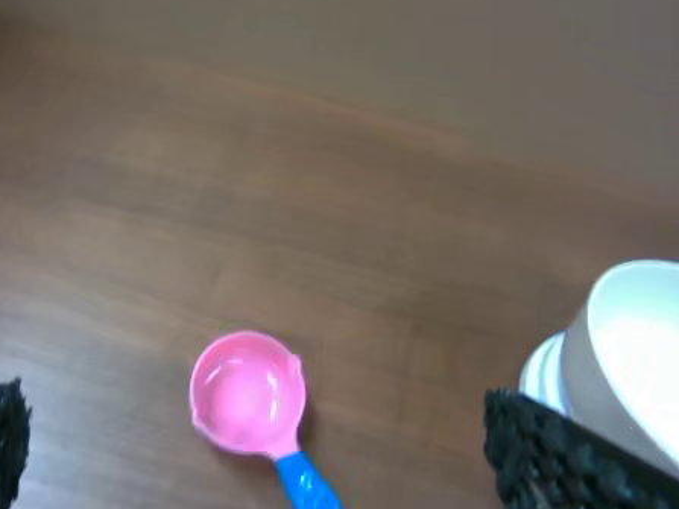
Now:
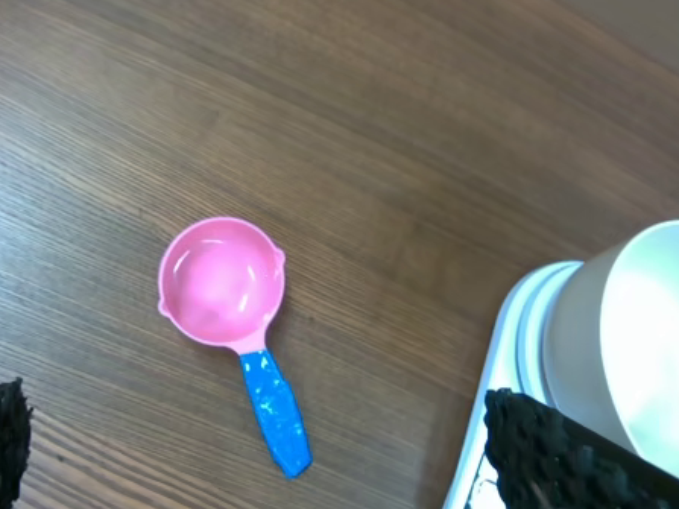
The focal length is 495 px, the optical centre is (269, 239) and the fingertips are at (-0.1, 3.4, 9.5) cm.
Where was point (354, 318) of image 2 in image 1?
[380, 420]
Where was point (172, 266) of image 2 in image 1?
[201, 380]
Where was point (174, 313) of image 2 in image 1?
[208, 426]
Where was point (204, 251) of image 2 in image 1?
[227, 372]
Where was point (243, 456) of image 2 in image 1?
out of view
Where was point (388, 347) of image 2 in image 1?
[420, 444]
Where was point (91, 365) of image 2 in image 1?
[134, 501]
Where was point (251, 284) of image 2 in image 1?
[274, 392]
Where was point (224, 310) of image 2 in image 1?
[255, 426]
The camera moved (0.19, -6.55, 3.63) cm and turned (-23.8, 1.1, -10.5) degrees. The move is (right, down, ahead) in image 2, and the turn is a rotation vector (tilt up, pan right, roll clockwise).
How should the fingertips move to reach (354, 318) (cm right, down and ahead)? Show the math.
In image 1: (380, 420)
Lens distortion: small
With the camera's turn undone = (380, 420) rotated by (23.8, -1.1, 10.5) degrees = (349, 223)
Shift in y = 223 - 318 = -95 px
Pixels from centre = 223 - 239 = -16 px
Depth = (focal length * move down - pixels from centre * move ahead) / shift = (495 * (-6.55) - (-16) * 3.63) / (-95) = (-3242.25 - (-58.08)) / (-95) = -3184.17 / (-95) = 33.5 cm
Right of the camera = (x - centre x) * depth / focal length = (354 - 269) * 33.5 / 495 = 5.8 cm
Down from the camera = (y - centre y) * depth / focal length = (318 - 239) * 33.5 / 495 = 5.3 cm
Offset = (right, down, depth) - fingertips = (5.8, 5.3, 33.5) - (-0.1, 3.4, 9.5) = (5.9, 1.9, 24.0) cm
Between the fingers? no
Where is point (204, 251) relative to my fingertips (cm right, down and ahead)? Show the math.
In image 1: (227, 372)
Lens distortion: small
With the camera's turn undone = (227, 372) rotated by (23.8, -1.1, 10.5) degrees = (214, 153)
Shift in y = 153 - 251 = -98 px
Pixels from centre = 153 - 239 = -86 px
Depth = (focal length * move down - pixels from centre * move ahead) / shift = (495 * (-6.55) - (-86) * 3.63) / (-98) = (-3242.25 - (-312.18)) / (-98) = -2930.07 / (-98) = 29.9 cm
Right of the camera = (x - centre x) * depth / focal length = (204 - 269) * 29.9 / 495 = -3.9 cm
Down from the camera = (y - centre y) * depth / focal length = (251 - 239) * 29.9 / 495 = 0.7 cm
Offset = (right, down, depth) - fingertips = (-3.9, 0.7, 29.9) - (-0.1, 3.4, 9.5) = (-3.8, -2.7, 20.4) cm
Between the fingers? no
